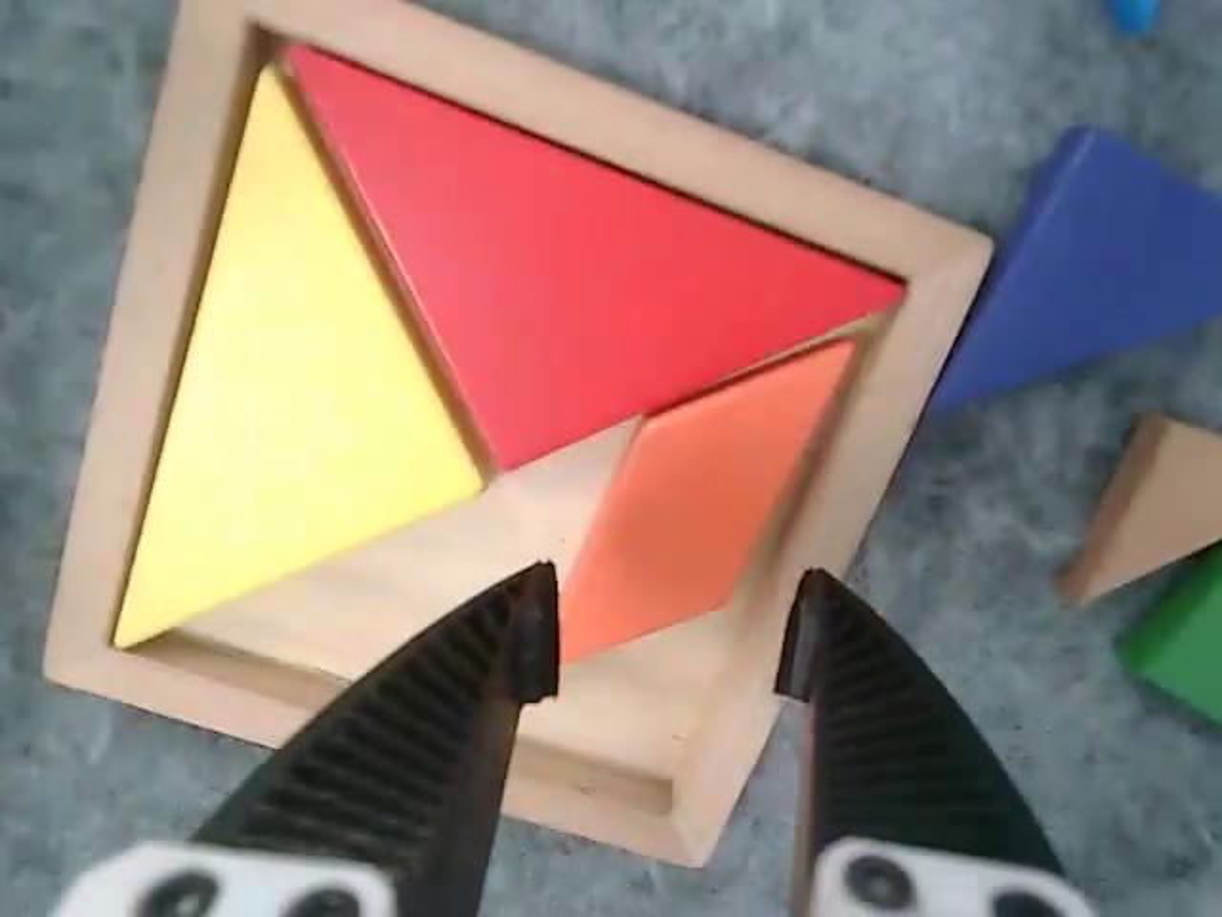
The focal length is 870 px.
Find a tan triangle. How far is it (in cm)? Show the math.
Pixel: (1159, 507)
Edges: (1104, 498), (1202, 548)
Apparent size = √((1202 − 1104)² + (548 − 498)²) = 110 px
True size ≈ 1.8 cm
Distance from the camera = focal length × true size ÷ apparent size = 870 × 1.8 ÷ 110 = 14.2 cm
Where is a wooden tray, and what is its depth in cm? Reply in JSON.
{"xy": [638, 763], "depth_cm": 15.9}
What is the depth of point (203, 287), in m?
0.134
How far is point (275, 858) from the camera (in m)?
0.075
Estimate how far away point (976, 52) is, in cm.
13.0
